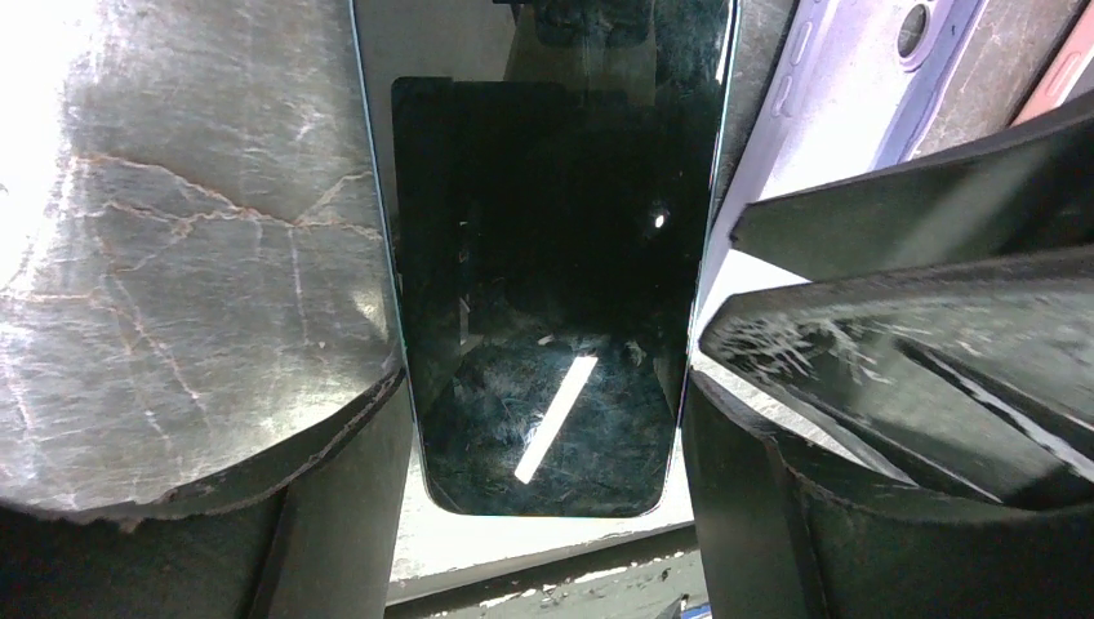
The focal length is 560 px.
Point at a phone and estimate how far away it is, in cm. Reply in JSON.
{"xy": [548, 103], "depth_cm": 10.9}
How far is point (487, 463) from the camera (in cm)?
14.8
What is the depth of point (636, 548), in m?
0.274
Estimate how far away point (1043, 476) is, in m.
0.101
